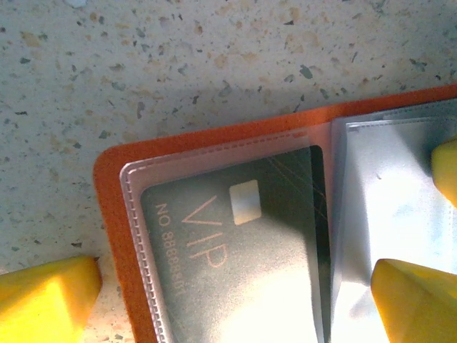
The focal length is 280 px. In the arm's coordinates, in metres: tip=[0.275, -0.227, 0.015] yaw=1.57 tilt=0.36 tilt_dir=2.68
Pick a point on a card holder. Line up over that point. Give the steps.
Card holder: pixel (235, 137)
Where the gripper would land: (232, 273)
Offset right in the picture ≈ 0.000 m
Offset up in the picture ≈ 0.045 m
Picture right, in the arm's axes = (cos(yaw), sin(yaw)) = (cos(1.57), sin(1.57)) = (0.001, 1.000)
Picture up, in the arm's axes = (-sin(yaw), cos(yaw)) = (-1.000, 0.001)
Move = offset right · picture right + offset up · picture up = 0.000 · (0.001, 1.000) + 0.045 · (-1.000, 0.001) = (-0.045, 0.000) m
Target = tip + move = (0.275, -0.227) + (-0.045, 0.000) = (0.230, -0.227) m
Distance to move = √((-0.045)² + 0.000²) = 0.045 m
Lined up already (within 0.02 m)? 0.045 ≥ 0.02, so no
